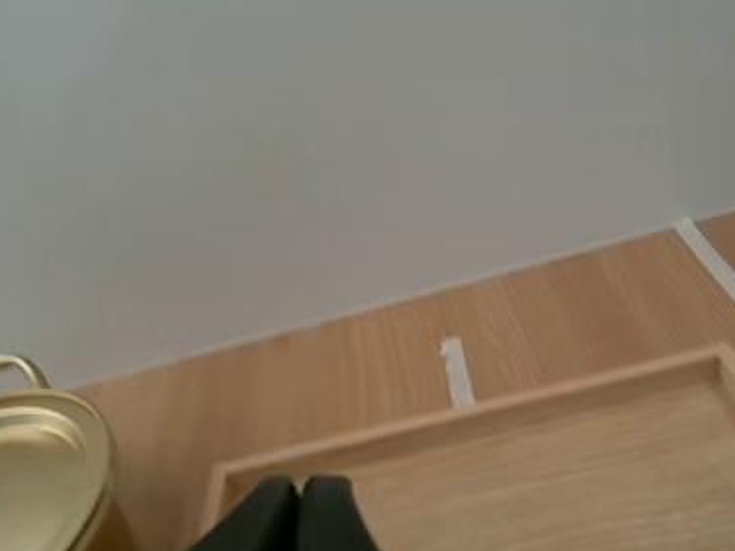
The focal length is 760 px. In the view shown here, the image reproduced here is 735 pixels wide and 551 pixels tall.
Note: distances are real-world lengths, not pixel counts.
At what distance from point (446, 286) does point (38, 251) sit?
26.4 centimetres

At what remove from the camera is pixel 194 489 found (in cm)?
41.3

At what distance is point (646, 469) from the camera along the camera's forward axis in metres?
0.321

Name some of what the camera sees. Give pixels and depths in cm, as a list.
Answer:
- tray (597, 512): 31.0 cm

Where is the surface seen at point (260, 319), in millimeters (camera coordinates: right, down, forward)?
(-72, 30, 520)

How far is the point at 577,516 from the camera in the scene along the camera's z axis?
31.1 cm

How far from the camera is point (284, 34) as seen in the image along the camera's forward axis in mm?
418

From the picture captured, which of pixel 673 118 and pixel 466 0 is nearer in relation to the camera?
pixel 466 0

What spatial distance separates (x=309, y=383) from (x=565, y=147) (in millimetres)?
213

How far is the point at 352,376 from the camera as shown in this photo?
0.458 m

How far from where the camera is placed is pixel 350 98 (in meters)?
0.439

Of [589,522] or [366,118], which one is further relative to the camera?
[366,118]

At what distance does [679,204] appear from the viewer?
1.587 ft

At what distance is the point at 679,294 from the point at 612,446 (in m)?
0.133

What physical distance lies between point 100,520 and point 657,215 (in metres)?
0.374

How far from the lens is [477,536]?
31.8 cm

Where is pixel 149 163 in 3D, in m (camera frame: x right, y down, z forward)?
(-0.129, -0.067, 0.456)
